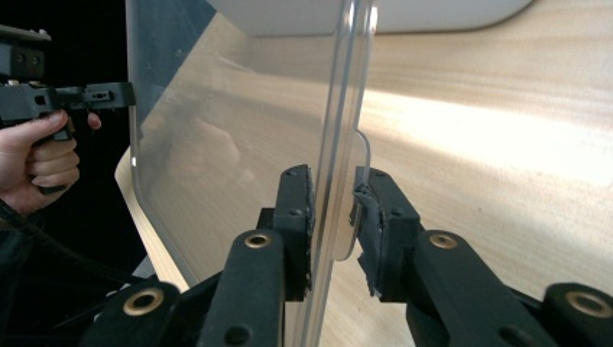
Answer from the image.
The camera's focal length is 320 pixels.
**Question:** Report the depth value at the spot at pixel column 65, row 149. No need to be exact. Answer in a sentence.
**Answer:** Its depth is about 13 inches.

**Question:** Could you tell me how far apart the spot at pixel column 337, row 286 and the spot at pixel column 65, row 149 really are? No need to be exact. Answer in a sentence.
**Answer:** That's roughly 13 inches.

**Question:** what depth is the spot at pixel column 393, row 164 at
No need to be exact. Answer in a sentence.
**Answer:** It's 7 inches away.

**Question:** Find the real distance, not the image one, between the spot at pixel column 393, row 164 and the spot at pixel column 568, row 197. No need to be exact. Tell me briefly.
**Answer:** ~3 inches

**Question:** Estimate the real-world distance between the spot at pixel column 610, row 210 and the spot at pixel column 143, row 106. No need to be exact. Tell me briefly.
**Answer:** approx 14 inches

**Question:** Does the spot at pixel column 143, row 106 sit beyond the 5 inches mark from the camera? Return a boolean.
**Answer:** true

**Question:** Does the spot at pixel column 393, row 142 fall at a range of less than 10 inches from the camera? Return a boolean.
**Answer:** true

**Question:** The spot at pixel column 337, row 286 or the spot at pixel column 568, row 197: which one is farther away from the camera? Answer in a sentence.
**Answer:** It would be the spot at pixel column 337, row 286.

